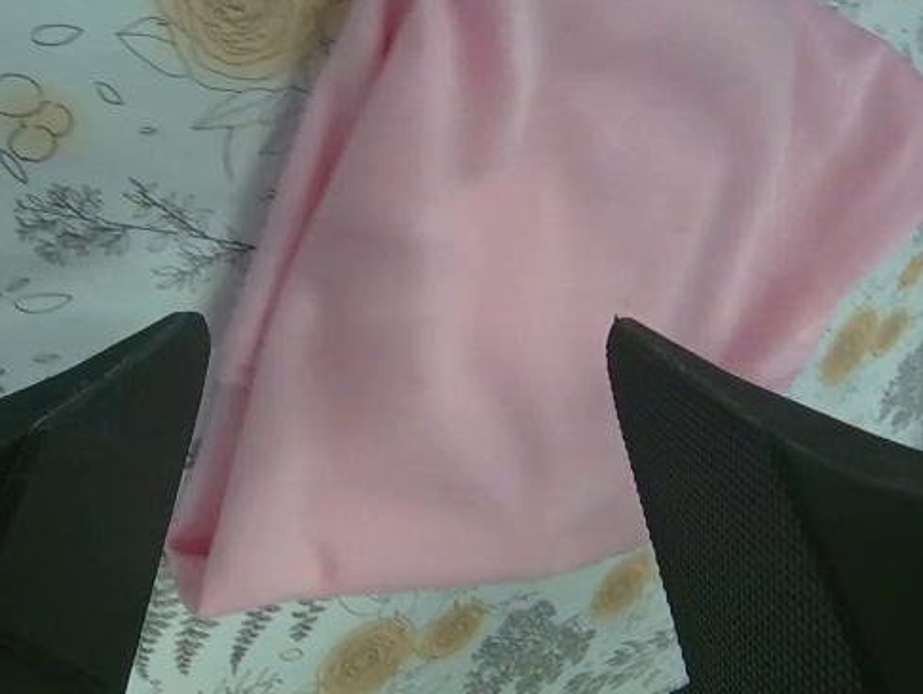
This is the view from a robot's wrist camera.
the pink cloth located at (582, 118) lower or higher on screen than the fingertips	higher
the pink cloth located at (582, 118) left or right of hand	right
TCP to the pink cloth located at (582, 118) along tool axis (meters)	0.07
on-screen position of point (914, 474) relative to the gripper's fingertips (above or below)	below
